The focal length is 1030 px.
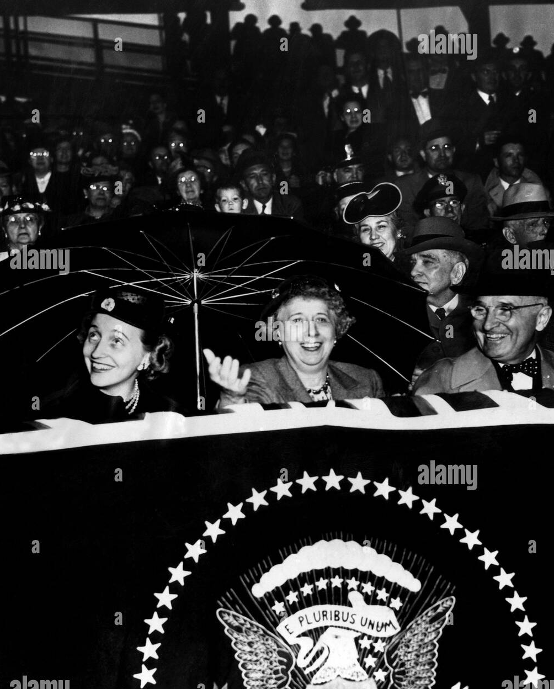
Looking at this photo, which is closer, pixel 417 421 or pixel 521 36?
pixel 417 421

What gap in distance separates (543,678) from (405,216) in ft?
10.4

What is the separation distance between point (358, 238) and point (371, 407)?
2258 mm

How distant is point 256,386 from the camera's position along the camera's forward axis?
4.43 metres

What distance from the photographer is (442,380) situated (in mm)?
4739

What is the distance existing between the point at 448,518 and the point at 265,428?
2.33ft

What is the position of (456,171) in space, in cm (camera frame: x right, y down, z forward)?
(113, -109, 649)

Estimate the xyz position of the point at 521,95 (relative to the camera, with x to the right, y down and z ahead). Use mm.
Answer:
(1678, -1708, 7088)

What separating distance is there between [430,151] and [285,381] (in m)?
2.75

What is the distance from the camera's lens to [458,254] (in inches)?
217

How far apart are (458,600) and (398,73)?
4664 millimetres

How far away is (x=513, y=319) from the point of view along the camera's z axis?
464cm

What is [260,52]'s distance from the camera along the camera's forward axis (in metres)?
7.25

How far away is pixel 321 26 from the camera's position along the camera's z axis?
7261mm

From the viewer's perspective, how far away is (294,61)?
7201mm

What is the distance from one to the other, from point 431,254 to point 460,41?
100 inches

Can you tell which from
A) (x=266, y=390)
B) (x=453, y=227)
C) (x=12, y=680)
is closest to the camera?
(x=12, y=680)

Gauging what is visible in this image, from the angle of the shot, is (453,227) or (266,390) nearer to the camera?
(266,390)

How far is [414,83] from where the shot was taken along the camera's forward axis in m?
7.22

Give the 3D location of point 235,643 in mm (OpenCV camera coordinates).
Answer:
(-142, 1018, 3506)

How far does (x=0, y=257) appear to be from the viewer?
5.49 metres

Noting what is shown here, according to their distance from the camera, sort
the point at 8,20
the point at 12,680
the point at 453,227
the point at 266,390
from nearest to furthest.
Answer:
the point at 12,680 < the point at 266,390 < the point at 453,227 < the point at 8,20
